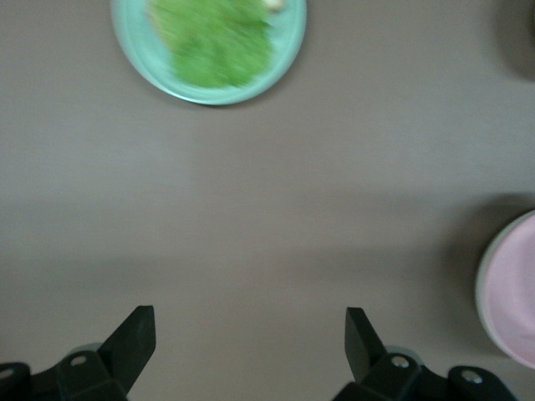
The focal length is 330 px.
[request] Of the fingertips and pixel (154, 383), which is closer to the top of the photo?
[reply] The fingertips
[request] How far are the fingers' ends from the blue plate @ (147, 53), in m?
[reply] Approximately 0.31 meters
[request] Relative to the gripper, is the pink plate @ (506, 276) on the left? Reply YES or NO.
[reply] NO
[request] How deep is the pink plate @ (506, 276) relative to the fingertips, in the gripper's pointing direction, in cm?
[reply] Approximately 20 centimeters
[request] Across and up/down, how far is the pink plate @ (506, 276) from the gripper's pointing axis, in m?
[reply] Right by 0.28 meters and down by 0.04 meters
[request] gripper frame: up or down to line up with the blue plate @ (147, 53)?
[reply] Up
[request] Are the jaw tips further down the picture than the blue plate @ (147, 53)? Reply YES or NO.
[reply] YES
